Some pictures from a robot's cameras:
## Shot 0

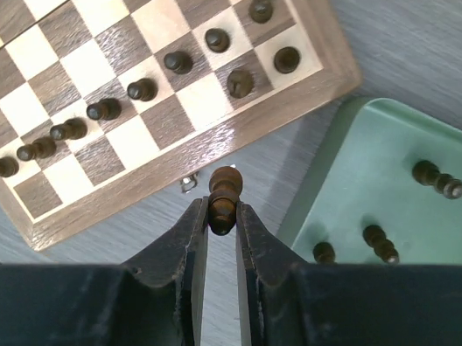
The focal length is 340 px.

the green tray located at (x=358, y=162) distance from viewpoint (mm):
259
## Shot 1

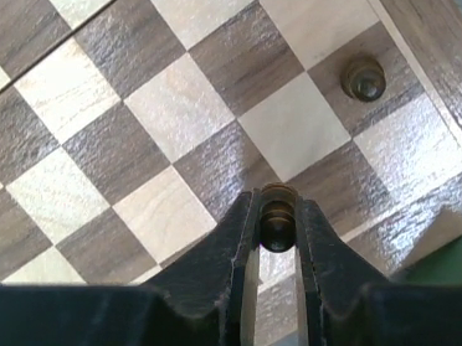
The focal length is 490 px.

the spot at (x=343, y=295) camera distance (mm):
75
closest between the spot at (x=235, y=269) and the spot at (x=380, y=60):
spot at (x=235, y=269)
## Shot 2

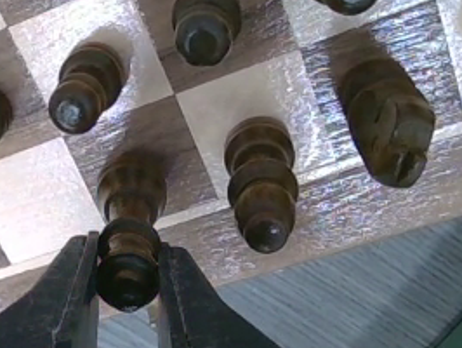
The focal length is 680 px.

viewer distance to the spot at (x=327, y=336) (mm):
221
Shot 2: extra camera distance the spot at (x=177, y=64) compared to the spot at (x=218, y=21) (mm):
29
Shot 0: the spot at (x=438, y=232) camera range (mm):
267
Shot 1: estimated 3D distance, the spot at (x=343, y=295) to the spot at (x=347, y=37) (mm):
111
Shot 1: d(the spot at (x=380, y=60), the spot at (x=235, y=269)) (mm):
104
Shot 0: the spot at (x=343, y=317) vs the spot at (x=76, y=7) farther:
spot at (x=76, y=7)
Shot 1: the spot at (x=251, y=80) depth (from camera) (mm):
171
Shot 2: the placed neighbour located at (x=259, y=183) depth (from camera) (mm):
136
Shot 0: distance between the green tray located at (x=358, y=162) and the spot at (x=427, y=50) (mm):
90
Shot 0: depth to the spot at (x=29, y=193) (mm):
266
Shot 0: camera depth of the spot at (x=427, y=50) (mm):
235
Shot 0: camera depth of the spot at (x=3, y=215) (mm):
303
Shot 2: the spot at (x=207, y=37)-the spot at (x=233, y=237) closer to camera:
spot at (x=207, y=37)
